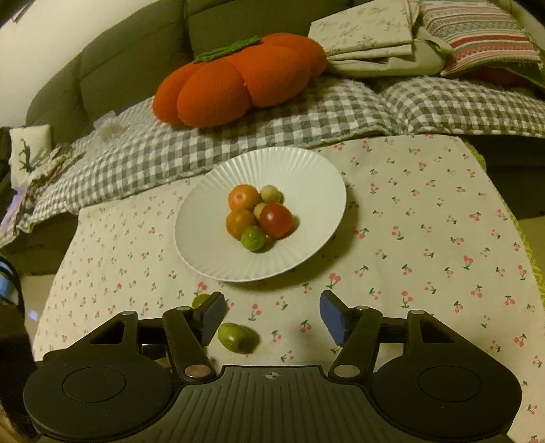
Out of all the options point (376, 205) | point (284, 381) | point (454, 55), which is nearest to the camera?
point (284, 381)

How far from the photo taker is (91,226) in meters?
0.461

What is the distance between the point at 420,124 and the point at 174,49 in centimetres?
85.8

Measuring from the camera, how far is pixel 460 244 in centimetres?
23.2

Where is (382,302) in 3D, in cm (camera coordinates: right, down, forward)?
(10.5, 6.5, 22.5)

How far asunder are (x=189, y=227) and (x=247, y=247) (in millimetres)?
92

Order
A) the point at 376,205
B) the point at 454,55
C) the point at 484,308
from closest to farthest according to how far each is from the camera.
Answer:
the point at 484,308, the point at 376,205, the point at 454,55

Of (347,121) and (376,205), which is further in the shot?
(347,121)

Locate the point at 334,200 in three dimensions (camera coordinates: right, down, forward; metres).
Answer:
(0.068, -0.038, 0.277)

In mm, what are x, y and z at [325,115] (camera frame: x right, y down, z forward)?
(88, -201, 388)

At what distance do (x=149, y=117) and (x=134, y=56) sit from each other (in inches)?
16.86

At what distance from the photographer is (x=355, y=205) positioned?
309 millimetres

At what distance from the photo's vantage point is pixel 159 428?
36mm

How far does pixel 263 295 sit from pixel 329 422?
0.228m

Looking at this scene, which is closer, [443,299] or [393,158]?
[443,299]

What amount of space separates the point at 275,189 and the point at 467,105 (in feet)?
1.338

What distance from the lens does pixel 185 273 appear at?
1.016 ft

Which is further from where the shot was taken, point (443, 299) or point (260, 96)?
point (260, 96)

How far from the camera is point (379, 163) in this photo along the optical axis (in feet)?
1.118

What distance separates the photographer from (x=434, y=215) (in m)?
0.265

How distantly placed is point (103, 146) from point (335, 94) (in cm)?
61.4

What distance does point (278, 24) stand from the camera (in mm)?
613

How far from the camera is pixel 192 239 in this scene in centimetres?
30.2
